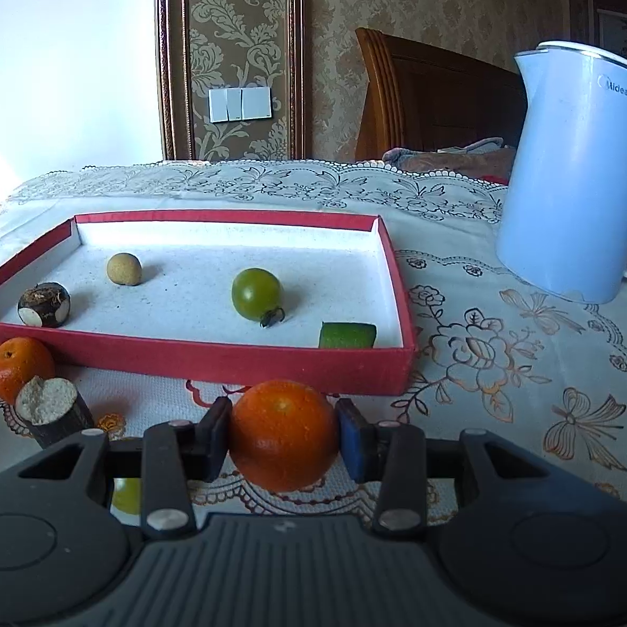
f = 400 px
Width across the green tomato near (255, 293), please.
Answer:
about 0.032 m
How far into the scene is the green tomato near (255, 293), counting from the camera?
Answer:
about 0.248 m
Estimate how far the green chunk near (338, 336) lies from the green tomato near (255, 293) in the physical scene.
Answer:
about 0.068 m
